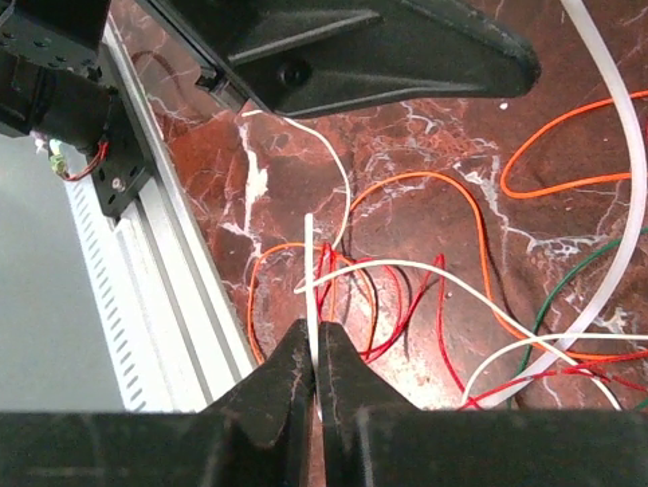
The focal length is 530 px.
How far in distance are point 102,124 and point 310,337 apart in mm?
415

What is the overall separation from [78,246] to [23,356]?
5.12 inches

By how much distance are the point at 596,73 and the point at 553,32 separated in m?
0.032

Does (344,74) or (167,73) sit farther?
(167,73)

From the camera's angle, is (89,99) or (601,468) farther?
(89,99)

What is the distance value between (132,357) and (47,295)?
0.160m

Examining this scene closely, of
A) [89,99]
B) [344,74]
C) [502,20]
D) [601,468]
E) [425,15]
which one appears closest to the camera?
[601,468]

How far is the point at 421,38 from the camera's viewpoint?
0.361ft

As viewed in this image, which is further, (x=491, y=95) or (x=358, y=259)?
(x=358, y=259)

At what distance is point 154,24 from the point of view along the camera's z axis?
490 mm

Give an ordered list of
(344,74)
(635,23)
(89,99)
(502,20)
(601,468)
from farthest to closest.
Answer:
(89,99)
(502,20)
(635,23)
(344,74)
(601,468)

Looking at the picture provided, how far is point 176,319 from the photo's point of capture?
0.377 metres

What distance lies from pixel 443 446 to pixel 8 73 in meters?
0.460

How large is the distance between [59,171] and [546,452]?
53.2 centimetres

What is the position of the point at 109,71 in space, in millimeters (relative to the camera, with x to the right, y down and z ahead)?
(-204, -163, 504)

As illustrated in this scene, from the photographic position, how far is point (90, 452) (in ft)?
0.104

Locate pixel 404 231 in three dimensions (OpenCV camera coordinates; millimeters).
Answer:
(43, -6, 284)

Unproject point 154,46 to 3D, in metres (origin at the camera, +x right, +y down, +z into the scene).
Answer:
(-0.154, -0.179, 0.484)

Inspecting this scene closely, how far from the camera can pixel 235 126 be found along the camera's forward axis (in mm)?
390

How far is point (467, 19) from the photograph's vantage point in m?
0.102

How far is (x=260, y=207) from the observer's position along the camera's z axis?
1.166ft

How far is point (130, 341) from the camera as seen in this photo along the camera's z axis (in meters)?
0.403

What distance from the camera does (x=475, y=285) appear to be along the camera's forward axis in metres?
0.254
